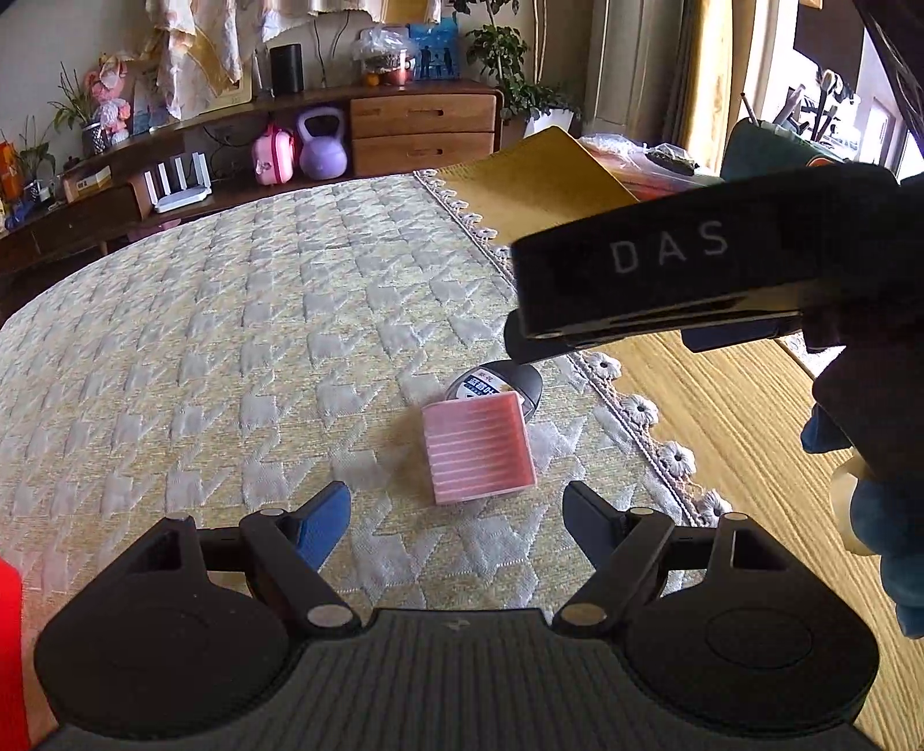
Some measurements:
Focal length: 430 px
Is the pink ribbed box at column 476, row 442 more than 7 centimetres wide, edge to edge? no
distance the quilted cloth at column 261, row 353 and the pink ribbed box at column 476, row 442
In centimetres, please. Best guess: 14.5 centimetres.
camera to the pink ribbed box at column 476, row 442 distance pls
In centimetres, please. It's 17.8 centimetres away.
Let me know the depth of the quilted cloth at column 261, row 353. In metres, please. Its depth is about 0.239 metres.
